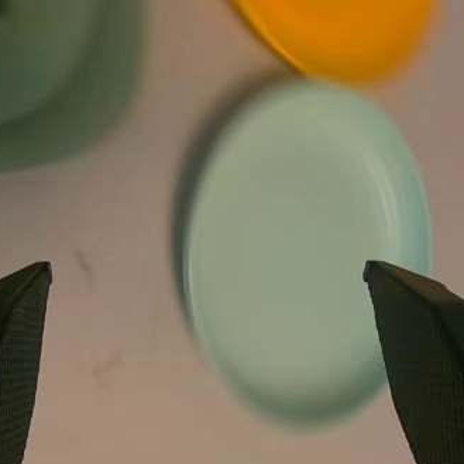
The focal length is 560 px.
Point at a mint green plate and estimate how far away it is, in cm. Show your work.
Location: (309, 188)
Opposite edges: (244, 398), (363, 99)
Size in pixels = √((363 − 244)² + (398 − 99)²) = 322 px
Physical size ≈ 18.3 cm
Distance from the camera = focal length × physical size ÷ size in pixels = 560 × 18.3 ÷ 322 = 31.8 cm
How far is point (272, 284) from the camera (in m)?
0.312
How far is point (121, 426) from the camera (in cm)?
27.9
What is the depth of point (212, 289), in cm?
29.2
